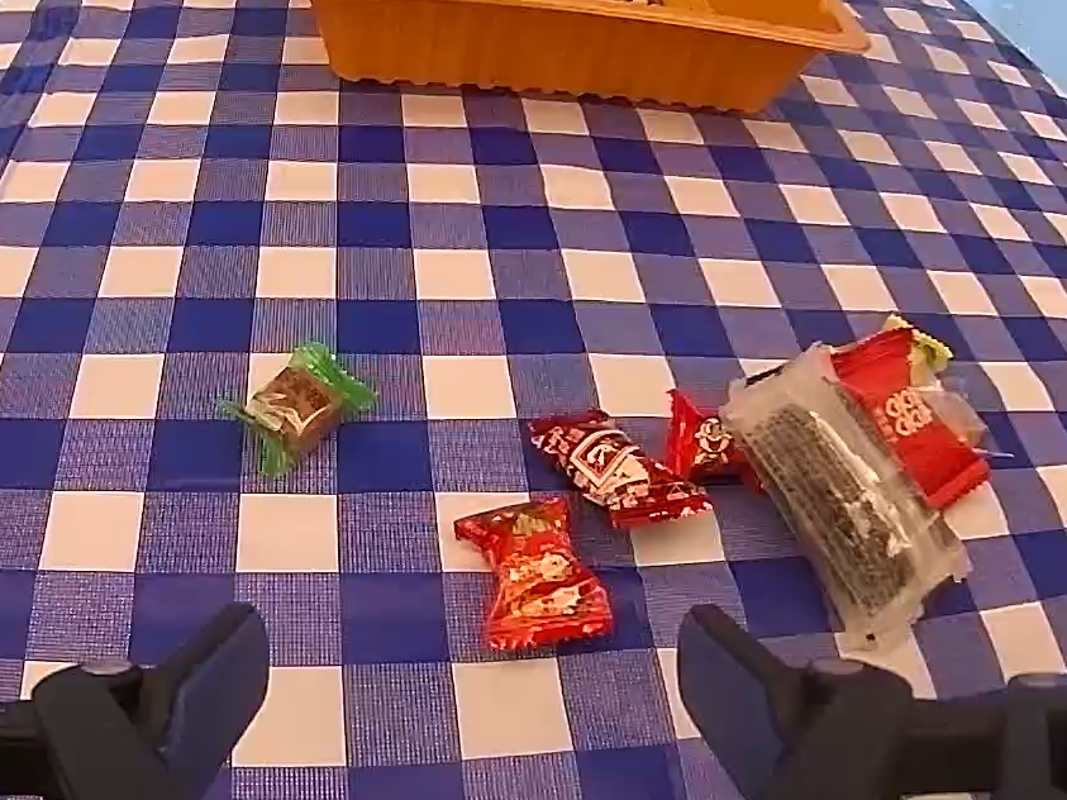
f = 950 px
Operator: Starting at the middle of the photo, does the path to the green-wrapped candy at 300,403 head towards or away from the left border?
Robot: towards
Operator: After spinning the image half a turn, is the green-wrapped candy at 300,403 on the left-hand side?
Robot: no
